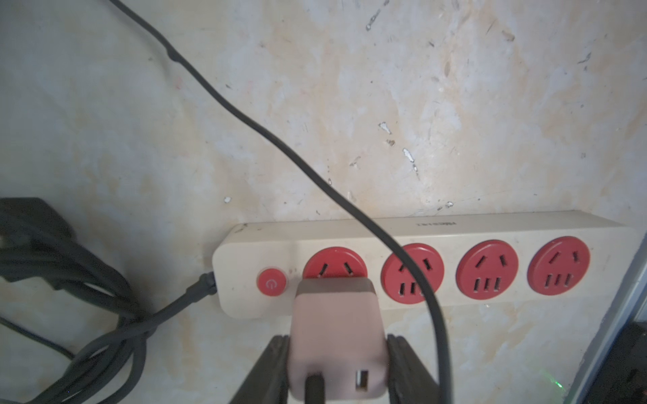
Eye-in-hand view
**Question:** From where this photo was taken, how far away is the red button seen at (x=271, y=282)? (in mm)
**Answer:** 121 mm

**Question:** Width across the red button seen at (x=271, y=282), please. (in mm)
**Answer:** 15 mm

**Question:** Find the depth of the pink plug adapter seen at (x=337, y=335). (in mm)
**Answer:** 84 mm

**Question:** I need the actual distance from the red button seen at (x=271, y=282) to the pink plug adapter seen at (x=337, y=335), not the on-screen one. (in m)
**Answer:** 0.05 m

